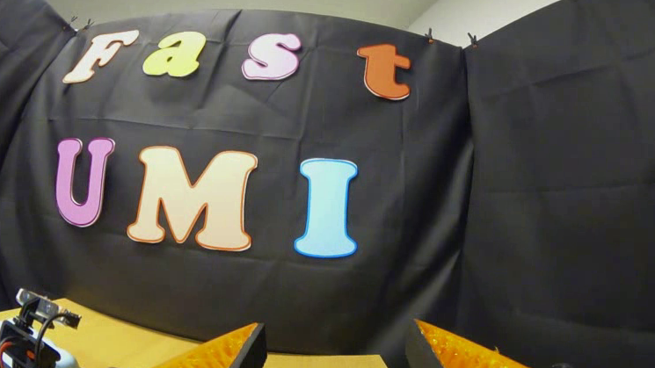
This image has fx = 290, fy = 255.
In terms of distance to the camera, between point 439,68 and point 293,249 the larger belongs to point 439,68.
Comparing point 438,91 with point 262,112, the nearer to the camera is point 262,112.
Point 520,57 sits 71.5 cm from the camera.
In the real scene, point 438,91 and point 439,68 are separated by 14.4 cm, point to point.
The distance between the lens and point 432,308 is 74.6 cm.
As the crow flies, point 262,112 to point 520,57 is 91.4 cm.
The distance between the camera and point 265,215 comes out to 71.8 cm.
